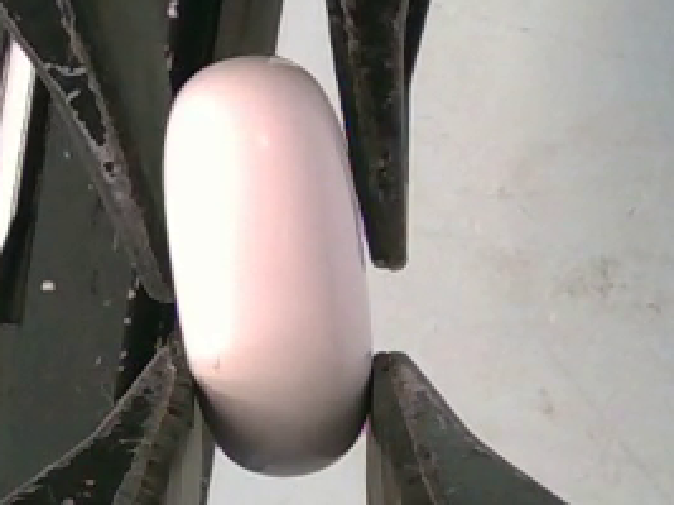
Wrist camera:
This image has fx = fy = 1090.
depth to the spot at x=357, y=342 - 0.130 m
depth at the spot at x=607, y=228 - 0.309 m
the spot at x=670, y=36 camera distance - 0.304 m
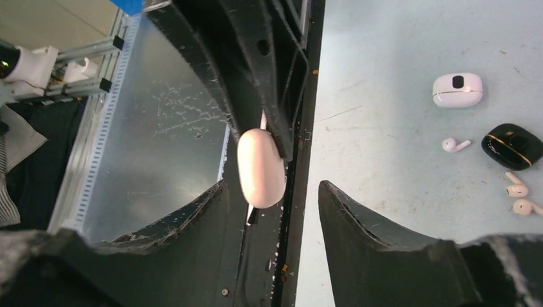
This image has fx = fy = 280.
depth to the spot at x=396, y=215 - 0.355 m
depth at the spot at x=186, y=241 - 0.081 m
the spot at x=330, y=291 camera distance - 0.362 m
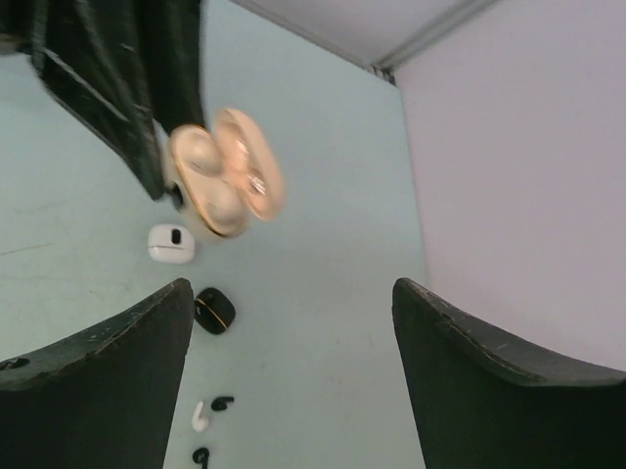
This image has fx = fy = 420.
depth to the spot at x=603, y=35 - 0.638 m
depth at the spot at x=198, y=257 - 0.507 m
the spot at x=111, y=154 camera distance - 0.466 m
